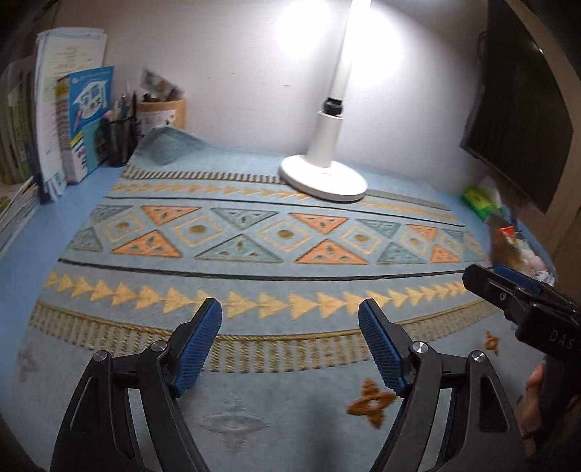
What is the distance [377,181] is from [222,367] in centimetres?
44.0

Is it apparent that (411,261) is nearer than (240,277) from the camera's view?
No

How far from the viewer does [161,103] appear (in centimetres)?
26.4

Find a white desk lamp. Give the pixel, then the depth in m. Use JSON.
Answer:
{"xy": [322, 175], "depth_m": 0.358}

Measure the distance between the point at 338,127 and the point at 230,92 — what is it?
0.21 m

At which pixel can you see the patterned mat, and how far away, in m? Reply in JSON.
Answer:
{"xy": [254, 232], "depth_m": 0.243}

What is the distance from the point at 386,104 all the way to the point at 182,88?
1.346 feet

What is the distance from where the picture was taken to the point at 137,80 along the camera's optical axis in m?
0.26

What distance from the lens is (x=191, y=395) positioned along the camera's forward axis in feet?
0.36

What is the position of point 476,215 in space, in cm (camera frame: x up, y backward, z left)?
(8.1, -48.2, -55.5)

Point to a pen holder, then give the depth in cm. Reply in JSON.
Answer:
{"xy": [118, 139], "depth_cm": 29.1}

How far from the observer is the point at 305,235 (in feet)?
0.84

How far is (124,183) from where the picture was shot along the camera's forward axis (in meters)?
0.27

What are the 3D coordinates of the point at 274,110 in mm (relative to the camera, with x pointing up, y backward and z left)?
(252, -371, 26)

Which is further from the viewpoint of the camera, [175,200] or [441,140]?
[441,140]

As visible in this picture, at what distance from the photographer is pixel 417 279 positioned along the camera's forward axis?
0.23 meters

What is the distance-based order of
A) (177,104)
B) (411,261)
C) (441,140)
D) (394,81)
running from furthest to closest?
(441,140) → (394,81) → (177,104) → (411,261)

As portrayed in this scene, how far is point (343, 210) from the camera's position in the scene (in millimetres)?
314

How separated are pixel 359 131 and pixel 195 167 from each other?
33.4 centimetres

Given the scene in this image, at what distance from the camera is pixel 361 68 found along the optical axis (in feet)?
1.05
